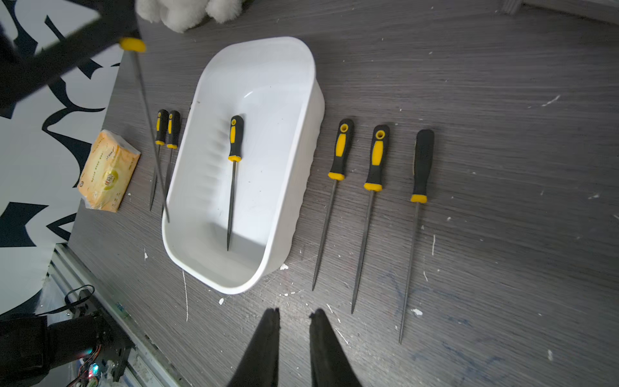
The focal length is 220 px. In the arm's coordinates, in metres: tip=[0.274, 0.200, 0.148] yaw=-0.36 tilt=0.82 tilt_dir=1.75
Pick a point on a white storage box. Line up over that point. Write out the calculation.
White storage box: pixel (309, 63)
Where the gripper would land: (365, 279)
Offset right in the image ~ -0.025 m
Offset up in the image ~ 0.182 m
Image right, in the arm's axes = (cos(yaw), sin(yaw)) = (cos(-0.36), sin(-0.36)) = (0.936, -0.352)
Image up, in the arm's axes = (-sin(yaw), cos(yaw)) = (0.352, 0.936)
Move = offset right * image right + offset up * image up = -0.025 * (0.936, -0.352) + 0.182 * (0.352, 0.936) = (0.041, 0.179) m
New position = tip + move = (0.274, 0.200) + (0.041, 0.179) = (0.315, 0.379) m
Length of the move = sqrt(0.041**2 + 0.179**2) = 0.184 m
Lined up before the move (within 0.02 m)? 0.184 >= 0.02, so no
